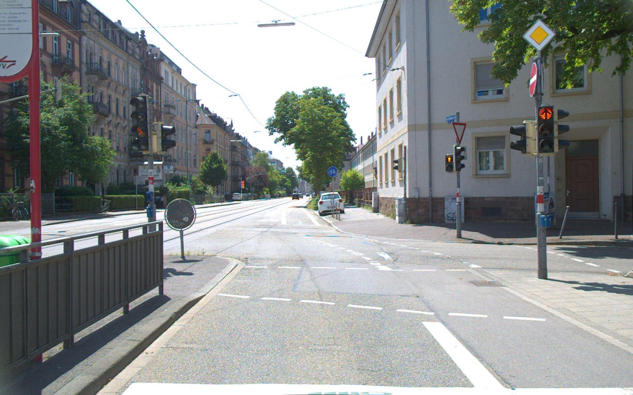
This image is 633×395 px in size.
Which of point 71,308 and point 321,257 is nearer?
point 71,308

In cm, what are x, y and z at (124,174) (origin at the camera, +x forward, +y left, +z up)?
(6081, 2255, 218)

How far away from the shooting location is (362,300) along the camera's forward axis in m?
7.88

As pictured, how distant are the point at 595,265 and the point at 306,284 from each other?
6.31m

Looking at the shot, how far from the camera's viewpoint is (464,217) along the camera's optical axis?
22.2m

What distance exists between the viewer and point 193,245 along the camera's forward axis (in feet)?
50.1

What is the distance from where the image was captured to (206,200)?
254 ft

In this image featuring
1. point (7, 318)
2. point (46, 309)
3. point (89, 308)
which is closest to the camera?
point (7, 318)

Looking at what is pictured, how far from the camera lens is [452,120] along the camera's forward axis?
735 inches

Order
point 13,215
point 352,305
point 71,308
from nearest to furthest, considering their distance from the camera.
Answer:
point 71,308 < point 352,305 < point 13,215

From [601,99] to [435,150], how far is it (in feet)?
21.5

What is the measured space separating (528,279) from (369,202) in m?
31.8

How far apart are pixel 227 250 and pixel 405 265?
4713 millimetres

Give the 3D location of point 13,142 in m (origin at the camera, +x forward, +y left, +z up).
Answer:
(36.09, 20.93, 3.38)

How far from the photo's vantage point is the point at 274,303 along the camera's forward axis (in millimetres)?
7599

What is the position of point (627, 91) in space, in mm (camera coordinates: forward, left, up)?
(19950, -11464, 3679)

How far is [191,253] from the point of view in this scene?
12679 mm

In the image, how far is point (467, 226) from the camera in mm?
20763

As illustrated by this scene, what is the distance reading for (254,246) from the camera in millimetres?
15353

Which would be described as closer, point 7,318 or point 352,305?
point 7,318

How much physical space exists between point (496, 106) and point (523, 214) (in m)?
4.39

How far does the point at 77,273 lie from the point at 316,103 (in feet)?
162

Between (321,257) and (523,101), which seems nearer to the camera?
(321,257)
